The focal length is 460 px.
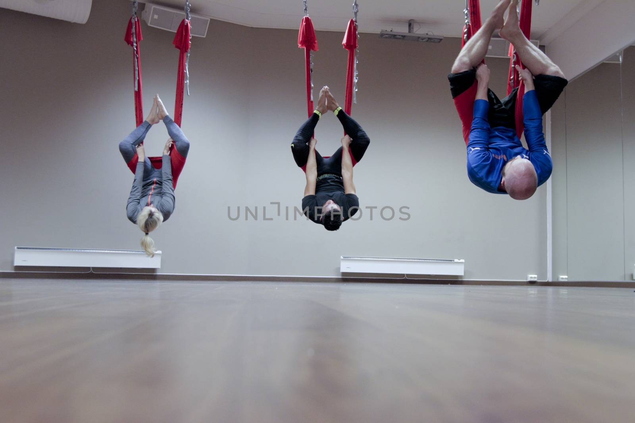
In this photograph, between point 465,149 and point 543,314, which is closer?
point 543,314

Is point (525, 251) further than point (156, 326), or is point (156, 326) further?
point (525, 251)

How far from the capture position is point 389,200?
6.09m

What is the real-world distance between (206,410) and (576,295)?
3.25 metres

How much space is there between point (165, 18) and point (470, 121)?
4.43 m

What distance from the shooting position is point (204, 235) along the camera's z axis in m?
5.83

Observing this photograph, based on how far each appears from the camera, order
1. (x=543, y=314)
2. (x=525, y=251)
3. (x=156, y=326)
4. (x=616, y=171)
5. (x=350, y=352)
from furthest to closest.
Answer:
(x=525, y=251) > (x=616, y=171) > (x=543, y=314) > (x=156, y=326) > (x=350, y=352)

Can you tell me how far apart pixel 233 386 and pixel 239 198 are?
554 centimetres

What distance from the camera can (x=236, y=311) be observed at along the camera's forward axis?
4.77 feet

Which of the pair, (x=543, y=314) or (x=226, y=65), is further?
(x=226, y=65)

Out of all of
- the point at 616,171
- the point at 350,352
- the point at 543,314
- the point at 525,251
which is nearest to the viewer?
the point at 350,352

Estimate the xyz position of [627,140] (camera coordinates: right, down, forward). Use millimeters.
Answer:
(3409, -786, 5070)

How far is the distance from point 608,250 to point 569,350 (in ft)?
17.7

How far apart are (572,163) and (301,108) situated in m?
3.64

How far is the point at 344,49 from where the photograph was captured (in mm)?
6410

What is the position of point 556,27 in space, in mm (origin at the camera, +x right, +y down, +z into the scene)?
(3168, -2440, 6105)

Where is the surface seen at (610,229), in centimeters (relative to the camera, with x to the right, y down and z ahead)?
(336, 21, 529)

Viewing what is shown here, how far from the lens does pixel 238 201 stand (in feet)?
19.5

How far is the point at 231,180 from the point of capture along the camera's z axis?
5949 mm

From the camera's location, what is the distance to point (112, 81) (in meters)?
5.73

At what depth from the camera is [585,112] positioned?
227 inches

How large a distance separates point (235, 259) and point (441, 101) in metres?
3.49

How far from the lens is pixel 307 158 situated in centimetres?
342
